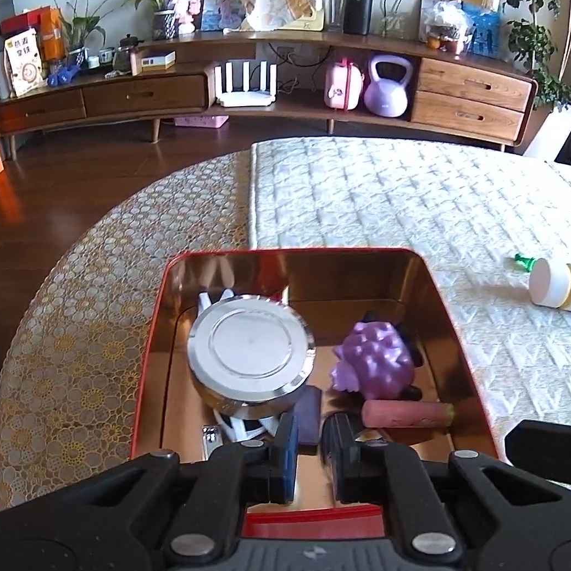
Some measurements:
Q: So between the toy at (373, 358) and the round metal lid at (250, 344), which one is the smaller item in reality?
A: the toy
Q: If the tin at (308, 259) were slid to the toy at (373, 358), which way would it move in the image, down or up?
A: down
Q: Direction check: does moving the toy at (373, 358) to the round metal lid at (250, 344) mean going left or right in the image?
A: left
